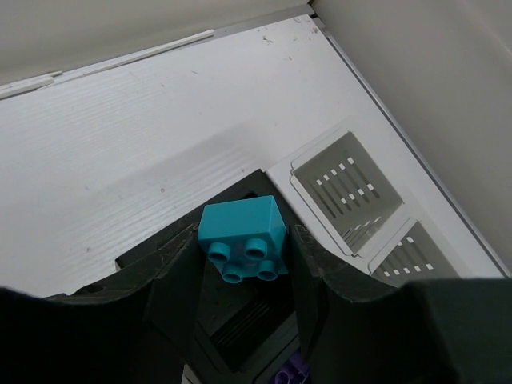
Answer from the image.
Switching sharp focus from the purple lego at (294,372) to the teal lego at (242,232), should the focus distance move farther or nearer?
nearer
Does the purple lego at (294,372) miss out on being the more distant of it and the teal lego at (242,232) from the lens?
no
